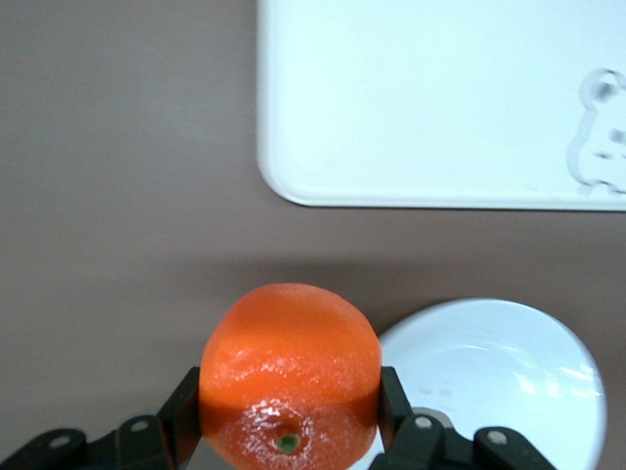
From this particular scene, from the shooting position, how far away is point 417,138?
0.29 m

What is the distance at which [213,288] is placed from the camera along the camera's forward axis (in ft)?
0.93

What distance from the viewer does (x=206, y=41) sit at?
0.859 ft

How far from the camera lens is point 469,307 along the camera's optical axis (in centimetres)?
28.1

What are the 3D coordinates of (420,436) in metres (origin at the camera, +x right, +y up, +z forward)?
(0.029, -0.055, 0.105)

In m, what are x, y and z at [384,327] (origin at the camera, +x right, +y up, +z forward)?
(0.056, -0.071, 0.307)

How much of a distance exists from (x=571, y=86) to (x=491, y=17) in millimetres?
85

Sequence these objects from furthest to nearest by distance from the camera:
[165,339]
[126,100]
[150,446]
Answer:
[165,339] > [126,100] > [150,446]

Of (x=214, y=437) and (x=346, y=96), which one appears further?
(x=346, y=96)

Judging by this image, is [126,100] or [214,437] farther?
[126,100]

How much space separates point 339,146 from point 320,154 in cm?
1.6

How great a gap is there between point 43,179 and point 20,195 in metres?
0.02

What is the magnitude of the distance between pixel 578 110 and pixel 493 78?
7.7 cm

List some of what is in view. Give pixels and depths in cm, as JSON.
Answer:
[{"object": "glossy white plate", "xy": [509, 383], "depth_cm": 31.9}]

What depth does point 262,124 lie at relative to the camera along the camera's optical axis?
0.27 m

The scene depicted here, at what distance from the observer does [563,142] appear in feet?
0.99

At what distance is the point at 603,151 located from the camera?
1.005 ft

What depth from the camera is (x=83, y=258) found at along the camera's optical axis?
0.27 m
